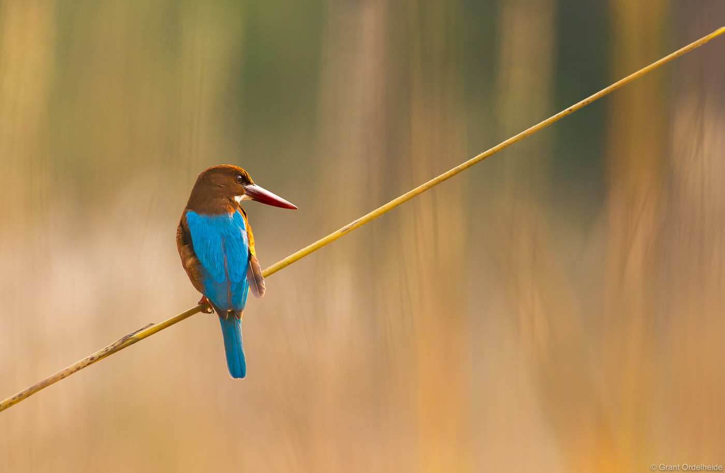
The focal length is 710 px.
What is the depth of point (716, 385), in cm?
90.3
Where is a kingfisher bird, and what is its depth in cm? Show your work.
Location: (224, 250)
Endpoints: (219, 166), (231, 376)
Apparent span = sqrt((231 - 219)**2 + (376 - 166)**2) = 210 px
True span ~ 23.5 cm
Distance from the camera = focal length * true span / apparent span = 710 * 23.5 / 210 = 79.5 cm
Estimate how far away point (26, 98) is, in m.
1.017
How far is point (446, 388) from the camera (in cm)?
93.7
